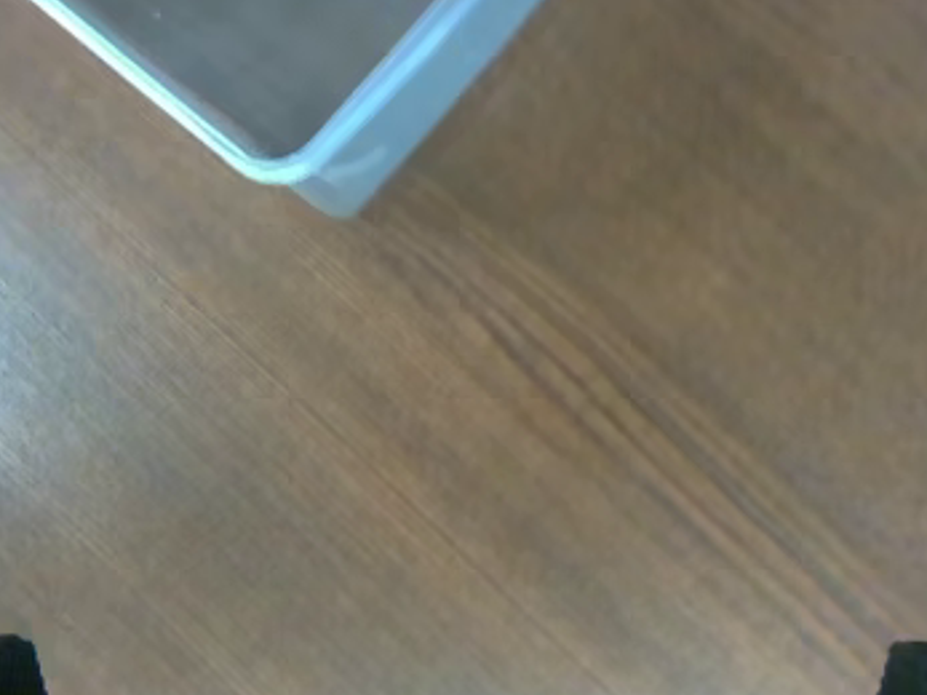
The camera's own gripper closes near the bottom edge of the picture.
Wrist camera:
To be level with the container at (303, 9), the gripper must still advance 32.8 centimeters.
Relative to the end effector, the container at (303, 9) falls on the left.
